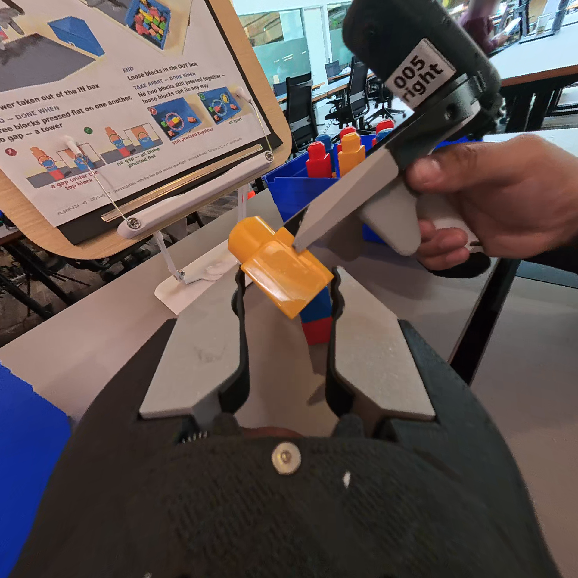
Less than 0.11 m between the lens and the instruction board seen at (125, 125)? No.
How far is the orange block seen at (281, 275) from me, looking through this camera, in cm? Roughly 12.3 cm.
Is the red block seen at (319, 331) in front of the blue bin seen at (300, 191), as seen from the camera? Yes.
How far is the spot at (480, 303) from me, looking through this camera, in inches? It's 10.0 in away.
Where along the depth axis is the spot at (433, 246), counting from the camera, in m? About 0.179 m.
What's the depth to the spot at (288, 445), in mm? About 52 mm.
